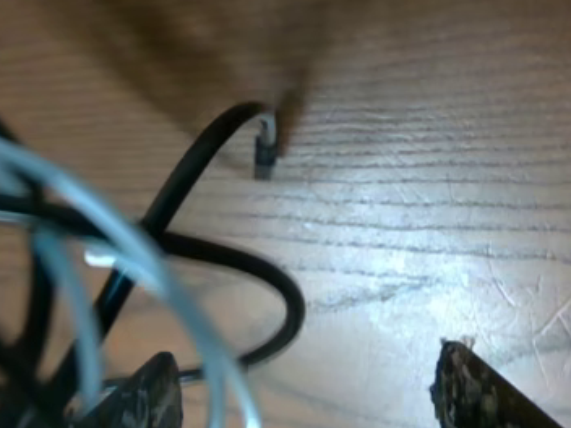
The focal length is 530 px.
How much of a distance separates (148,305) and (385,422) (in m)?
0.12

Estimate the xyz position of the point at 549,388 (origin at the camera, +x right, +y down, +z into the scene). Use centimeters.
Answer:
(10.1, 6.7, 19.8)

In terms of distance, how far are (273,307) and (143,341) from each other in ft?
0.24

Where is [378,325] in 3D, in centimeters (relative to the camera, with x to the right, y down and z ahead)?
(3.7, 4.4, 20.9)

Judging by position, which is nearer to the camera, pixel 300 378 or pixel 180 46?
pixel 180 46

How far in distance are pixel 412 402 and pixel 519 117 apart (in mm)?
124

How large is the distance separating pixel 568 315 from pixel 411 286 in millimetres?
56

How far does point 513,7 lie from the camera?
0.501ft

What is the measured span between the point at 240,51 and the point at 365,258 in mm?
88

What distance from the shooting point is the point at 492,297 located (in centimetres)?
19.0

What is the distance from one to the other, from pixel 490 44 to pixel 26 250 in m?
0.22

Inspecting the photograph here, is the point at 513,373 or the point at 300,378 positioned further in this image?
the point at 300,378

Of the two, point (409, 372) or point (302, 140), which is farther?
point (409, 372)

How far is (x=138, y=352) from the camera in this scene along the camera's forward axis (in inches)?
10.07

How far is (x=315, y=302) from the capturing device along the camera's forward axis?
0.701 ft

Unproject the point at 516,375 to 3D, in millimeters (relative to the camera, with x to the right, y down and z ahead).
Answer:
(89, 62, 199)

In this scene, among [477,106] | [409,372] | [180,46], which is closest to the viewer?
[477,106]

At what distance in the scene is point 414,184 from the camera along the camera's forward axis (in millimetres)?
182

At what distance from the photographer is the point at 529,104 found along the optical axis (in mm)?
162

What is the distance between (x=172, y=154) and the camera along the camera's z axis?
207 millimetres

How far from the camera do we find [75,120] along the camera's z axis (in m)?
0.21

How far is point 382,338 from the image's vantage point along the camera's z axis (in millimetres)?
211

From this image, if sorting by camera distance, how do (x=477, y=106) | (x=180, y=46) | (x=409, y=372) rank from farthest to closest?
1. (x=409, y=372)
2. (x=180, y=46)
3. (x=477, y=106)
